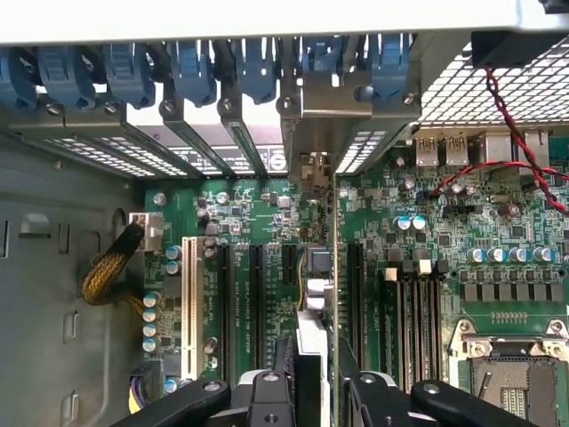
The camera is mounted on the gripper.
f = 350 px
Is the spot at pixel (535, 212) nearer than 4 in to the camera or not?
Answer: No.
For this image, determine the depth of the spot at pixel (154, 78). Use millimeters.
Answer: Around 117 mm.
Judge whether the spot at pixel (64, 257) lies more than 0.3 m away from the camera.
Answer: No.
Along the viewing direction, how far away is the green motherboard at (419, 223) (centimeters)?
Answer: Around 21.5 cm.
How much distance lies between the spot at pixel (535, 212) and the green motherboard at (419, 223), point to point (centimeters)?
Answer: Around 7.8 cm.
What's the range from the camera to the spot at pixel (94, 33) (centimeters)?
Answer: Around 7.9 cm.
